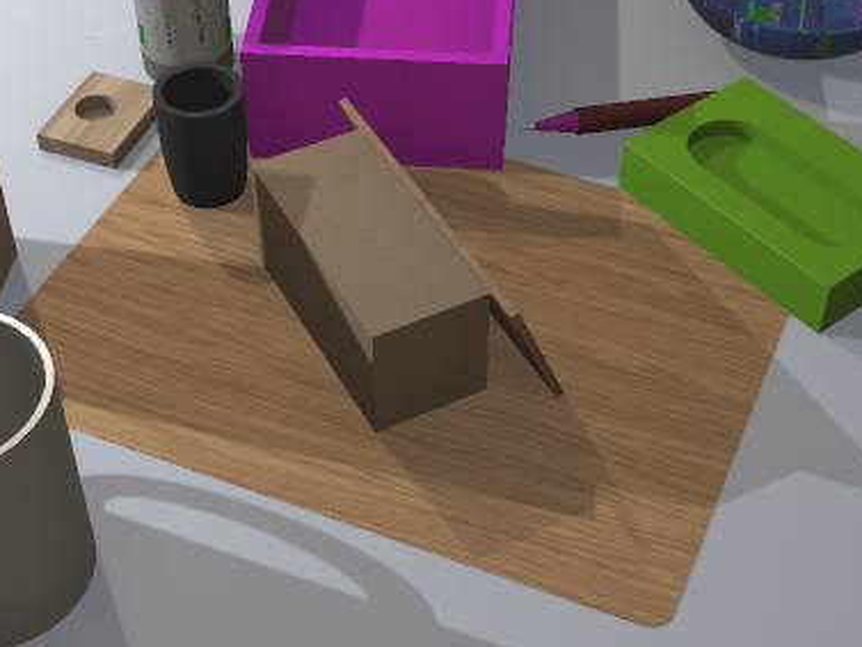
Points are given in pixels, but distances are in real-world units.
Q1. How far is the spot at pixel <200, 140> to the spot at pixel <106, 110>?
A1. roughly 4.6 inches

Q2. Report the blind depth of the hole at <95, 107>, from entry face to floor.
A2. roughly 0.4 inches

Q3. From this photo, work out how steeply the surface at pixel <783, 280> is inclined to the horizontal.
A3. roughly 90 degrees

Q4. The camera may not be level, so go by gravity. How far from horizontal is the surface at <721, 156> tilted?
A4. roughly 0 degrees

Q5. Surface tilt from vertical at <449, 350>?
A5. roughly 0 degrees

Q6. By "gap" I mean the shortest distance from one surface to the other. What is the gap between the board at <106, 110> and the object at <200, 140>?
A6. roughly 1.3 inches

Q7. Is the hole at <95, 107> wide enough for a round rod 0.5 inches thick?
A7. yep

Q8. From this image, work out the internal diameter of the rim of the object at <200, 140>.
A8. roughly 1.5 inches

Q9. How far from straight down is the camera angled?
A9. roughly 45 degrees

